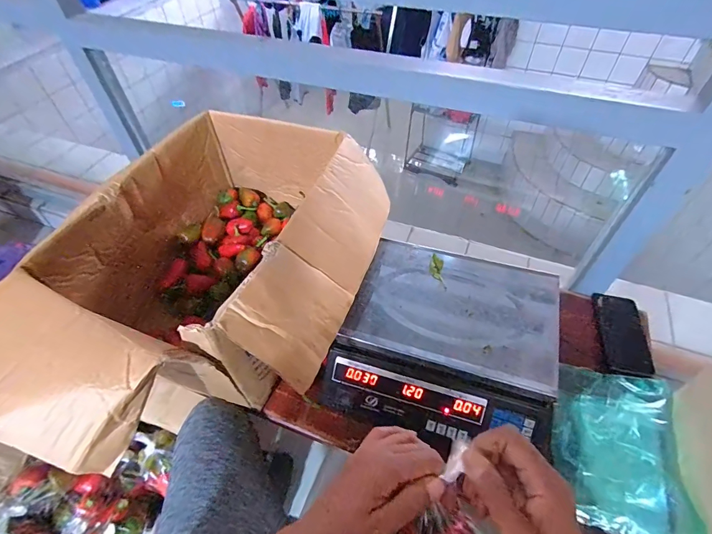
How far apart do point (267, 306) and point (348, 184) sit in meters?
0.279

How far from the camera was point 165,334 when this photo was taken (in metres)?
0.709

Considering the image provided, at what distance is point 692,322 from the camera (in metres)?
1.075

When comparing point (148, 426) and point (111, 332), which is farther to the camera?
point (148, 426)

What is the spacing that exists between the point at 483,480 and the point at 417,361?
31.0cm

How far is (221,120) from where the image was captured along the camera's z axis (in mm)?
777

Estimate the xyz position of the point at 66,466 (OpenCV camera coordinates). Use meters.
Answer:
(-0.307, 0.212, 0.396)

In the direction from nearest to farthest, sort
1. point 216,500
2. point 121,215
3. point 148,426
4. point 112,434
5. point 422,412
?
1. point 112,434
2. point 216,500
3. point 422,412
4. point 121,215
5. point 148,426

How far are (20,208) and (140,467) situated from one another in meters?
1.316

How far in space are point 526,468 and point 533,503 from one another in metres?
0.021

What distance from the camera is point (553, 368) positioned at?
546 mm

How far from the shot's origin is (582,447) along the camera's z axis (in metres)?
0.562

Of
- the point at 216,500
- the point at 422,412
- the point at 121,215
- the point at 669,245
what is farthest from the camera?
the point at 669,245

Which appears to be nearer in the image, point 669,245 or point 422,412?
point 422,412

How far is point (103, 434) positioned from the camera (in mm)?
403

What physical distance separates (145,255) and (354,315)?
16.94 inches

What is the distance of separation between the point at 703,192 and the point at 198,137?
2182mm

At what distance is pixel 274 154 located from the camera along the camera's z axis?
2.787 ft

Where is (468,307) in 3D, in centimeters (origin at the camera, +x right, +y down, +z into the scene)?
(18.6, 6.6, 61.7)

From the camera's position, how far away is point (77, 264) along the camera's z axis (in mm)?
581

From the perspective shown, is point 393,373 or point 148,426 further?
point 148,426

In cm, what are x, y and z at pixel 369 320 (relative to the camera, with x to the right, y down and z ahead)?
(2.2, 8.7, 60.7)

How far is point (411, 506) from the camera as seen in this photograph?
27.8 cm
